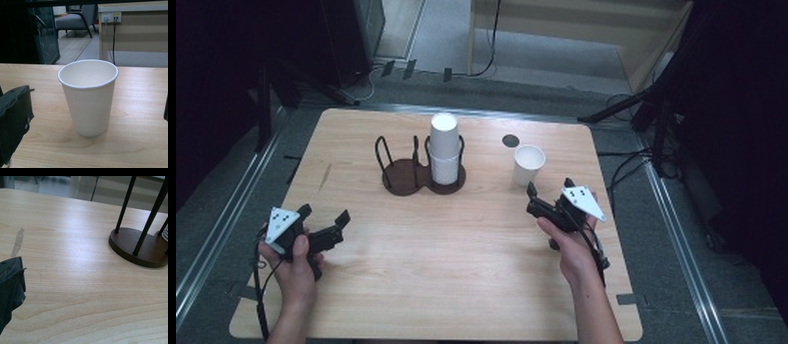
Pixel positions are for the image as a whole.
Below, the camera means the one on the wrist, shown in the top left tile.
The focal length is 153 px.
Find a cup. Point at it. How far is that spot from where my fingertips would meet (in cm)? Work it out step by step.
Where the fingertips would meet: at (97, 92), depth ≈ 11.2 cm
Cup: at (89, 95), depth ≈ 16.7 cm
Ahead = object depth - fingertip depth = 16.7 - 11.2 = 5.5 cm
Right of the fingertips ≈ -0.4 cm
Down from the fingertips ≈ 0.6 cm
Total distance = √(ahead² + right² + down²) = √(5.5² + (-0.4)² + 0.6²) = 5.5 cm
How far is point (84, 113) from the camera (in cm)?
18.8
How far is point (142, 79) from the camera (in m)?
0.34
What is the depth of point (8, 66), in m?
0.46
